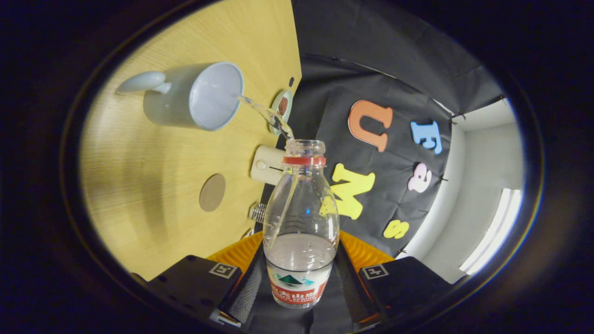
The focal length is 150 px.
Query: Checking: how far is the round brown coaster seen at (212,192) from my camera right now?
Result: 29.2 cm
Query: Checking: how far is the small cream box seen at (265,164) from my camera right now?
Result: 46.1 cm
Query: Checking: how far is the white cup seen at (195,95) from my camera right now?
Result: 7.5 cm
Query: Checking: how far is pixel (287,285) from my camera right now?
Result: 9.0 cm
Query: Checking: how far is pixel (305,236) from my camera right now?
Result: 9.2 cm
Query: Checking: how far is pixel (357,143) from my camera right now?
Result: 81.2 cm
Query: How far back from the lens is pixel (391,248)?
Result: 101.1 cm
Query: Say whether pixel (207,140) sits closer to the lens than pixel (240,254) does.
Result: No
